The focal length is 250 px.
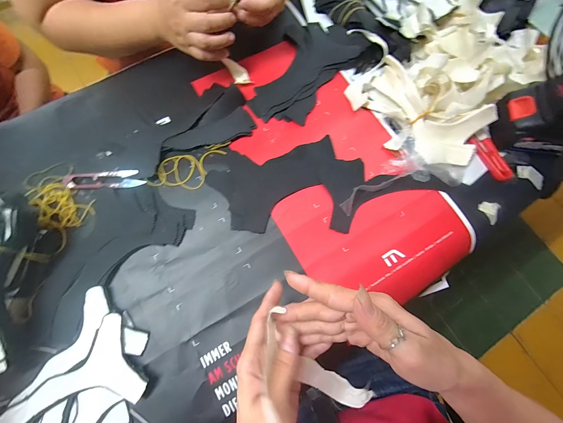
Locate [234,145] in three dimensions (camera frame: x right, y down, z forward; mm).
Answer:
(-70, -98, 377)

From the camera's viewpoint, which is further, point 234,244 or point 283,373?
point 234,244

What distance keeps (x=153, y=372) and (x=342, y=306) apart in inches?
9.58

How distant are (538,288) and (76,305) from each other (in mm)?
1545

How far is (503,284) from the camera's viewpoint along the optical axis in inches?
41.92

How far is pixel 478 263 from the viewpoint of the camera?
1.075 m

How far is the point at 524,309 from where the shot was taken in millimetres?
1051

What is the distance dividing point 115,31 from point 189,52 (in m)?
0.122

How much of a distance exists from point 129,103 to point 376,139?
0.380 metres

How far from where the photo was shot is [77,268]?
0.319 metres

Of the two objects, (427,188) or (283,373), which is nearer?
(283,373)

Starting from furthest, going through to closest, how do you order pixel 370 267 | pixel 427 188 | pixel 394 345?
pixel 427 188, pixel 370 267, pixel 394 345

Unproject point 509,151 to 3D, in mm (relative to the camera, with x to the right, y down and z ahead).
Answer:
(340, -88, 379)

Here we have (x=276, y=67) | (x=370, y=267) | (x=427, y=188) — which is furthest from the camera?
(x=276, y=67)

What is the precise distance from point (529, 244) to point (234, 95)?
1.365m

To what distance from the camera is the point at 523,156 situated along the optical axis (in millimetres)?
376

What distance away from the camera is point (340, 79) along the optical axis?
0.417 m

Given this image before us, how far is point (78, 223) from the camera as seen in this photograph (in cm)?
33.5

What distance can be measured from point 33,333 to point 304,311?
1.067 feet

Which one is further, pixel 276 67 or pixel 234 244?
pixel 276 67

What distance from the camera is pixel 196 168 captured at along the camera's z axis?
0.364m

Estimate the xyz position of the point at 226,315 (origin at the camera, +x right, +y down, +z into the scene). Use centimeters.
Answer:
(-6.8, 12.8, 31.4)

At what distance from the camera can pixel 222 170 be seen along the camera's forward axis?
0.363 metres
